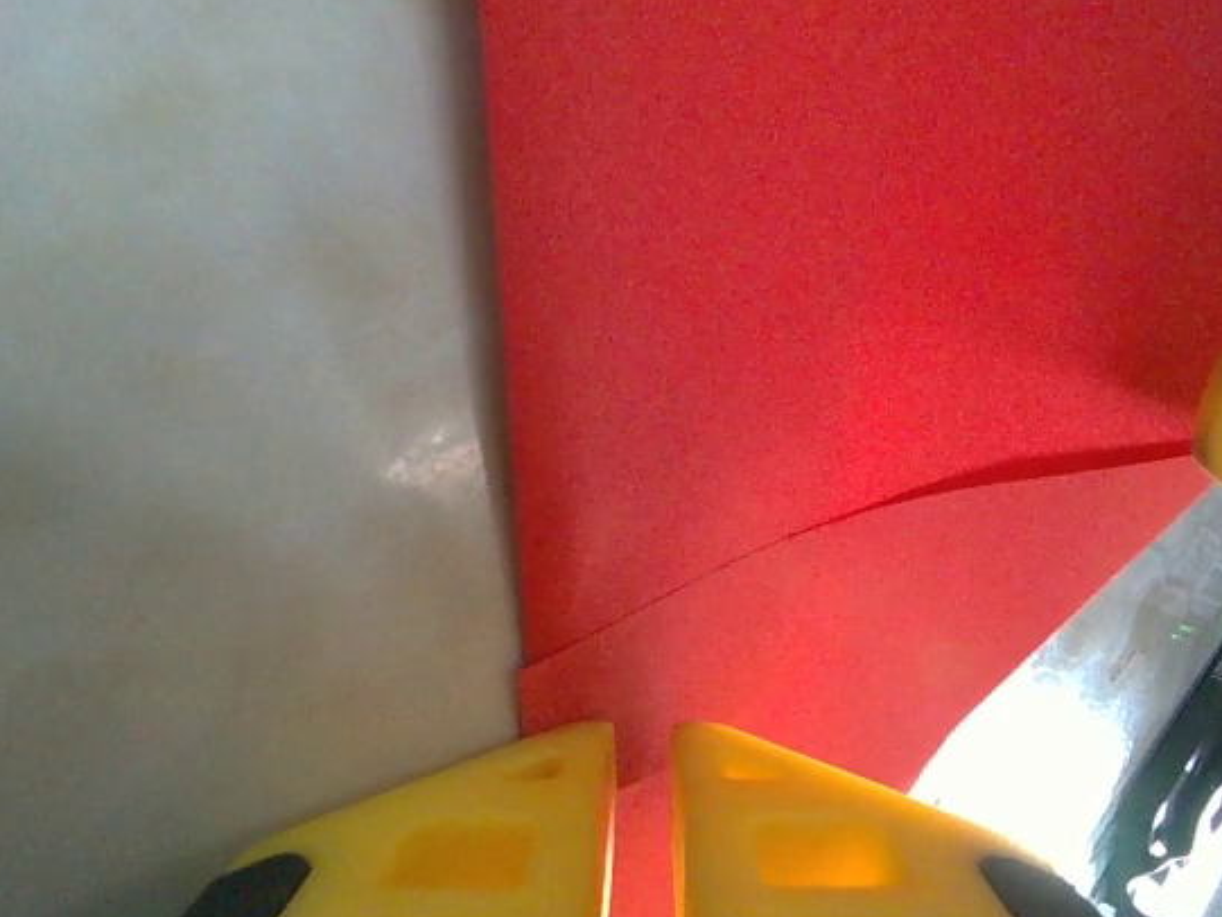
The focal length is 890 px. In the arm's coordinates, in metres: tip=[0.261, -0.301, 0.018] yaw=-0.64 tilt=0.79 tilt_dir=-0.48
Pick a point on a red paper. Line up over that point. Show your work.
Red paper: pixel (891, 195)
Going straight down, the gripper lands at: (623, 753)
Gap right in the image ≈ 0.033 m
Gap up in the image ≈ 0.057 m
Image right, in the arm's axes = (cos(yaw), sin(yaw)) = (cos(-0.64), sin(-0.64)) = (0.802, -0.597)
Image up, in the arm's axes = (-sin(yaw), cos(yaw)) = (0.597, 0.802)
Move = gap right × image right + gap up × image up = 0.033 × (0.802, -0.597) + 0.057 × (0.597, 0.802) = (0.060, 0.026) m
Target = tip + move = (0.261, -0.301) + (0.060, 0.026) = (0.321, -0.275) m
Distance to move = √(0.060² + 0.026²) = 0.065 m
Lined up before the move (within 0.02 m)? 0.065 ≥ 0.02, so no
